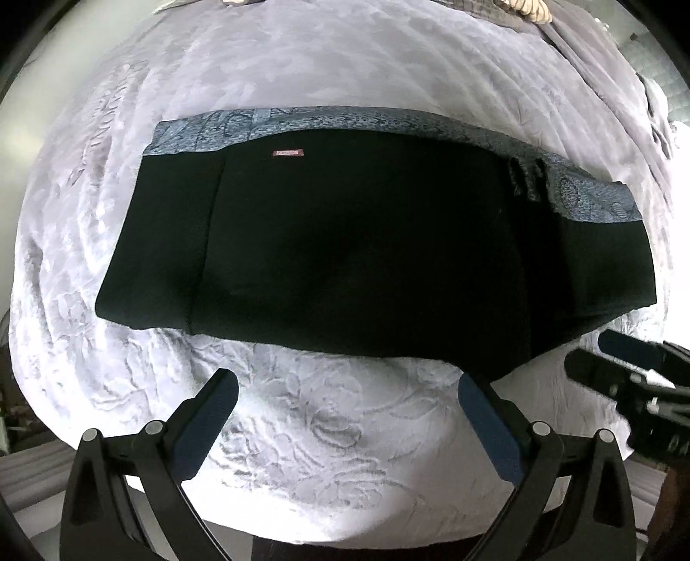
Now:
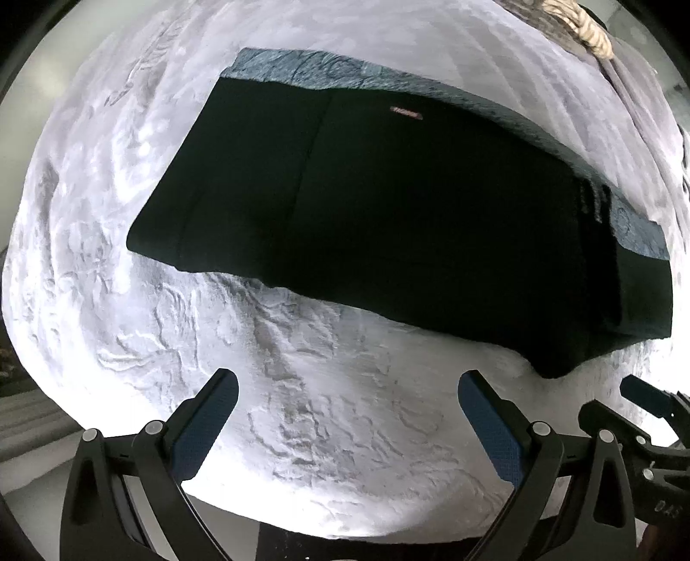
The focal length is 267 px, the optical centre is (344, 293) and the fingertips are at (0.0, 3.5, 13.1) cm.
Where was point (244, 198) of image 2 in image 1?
[166, 265]
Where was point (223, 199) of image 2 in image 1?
[152, 267]
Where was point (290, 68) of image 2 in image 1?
[193, 136]
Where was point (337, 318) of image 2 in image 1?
[251, 352]
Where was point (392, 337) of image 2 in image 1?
[299, 364]
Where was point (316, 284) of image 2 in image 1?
[231, 327]
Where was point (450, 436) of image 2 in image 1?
[372, 449]
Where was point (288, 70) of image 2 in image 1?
[192, 139]
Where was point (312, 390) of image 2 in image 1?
[240, 414]
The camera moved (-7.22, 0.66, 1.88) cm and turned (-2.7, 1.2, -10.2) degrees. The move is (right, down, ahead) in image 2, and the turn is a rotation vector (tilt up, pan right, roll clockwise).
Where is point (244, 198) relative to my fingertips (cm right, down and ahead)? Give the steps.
Match in image 1: (166, 265)
Lens distortion: too large to triangulate
Depth ~ 16.3 cm
Right of the camera ~ -6.8 cm
Down from the camera ~ -6.4 cm
From the fingertips = (right, down, depth) - fingertips = (-6.8, -6.4, 16.3) - (0.0, 3.5, 13.1) = (-6.8, -9.9, 3.2) cm
Is that point where the fingertips would close? no
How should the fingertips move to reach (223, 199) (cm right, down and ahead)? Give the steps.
Match in image 1: (152, 267)
Lens distortion: too large to triangulate
Depth ~ 16.4 cm
Right of the camera ~ -8.5 cm
Down from the camera ~ -6.6 cm
From the fingertips = (right, down, depth) - fingertips = (-8.5, -6.6, 16.4) - (0.0, 3.5, 13.1) = (-8.5, -10.1, 3.3) cm
Is that point where the fingertips would close? no
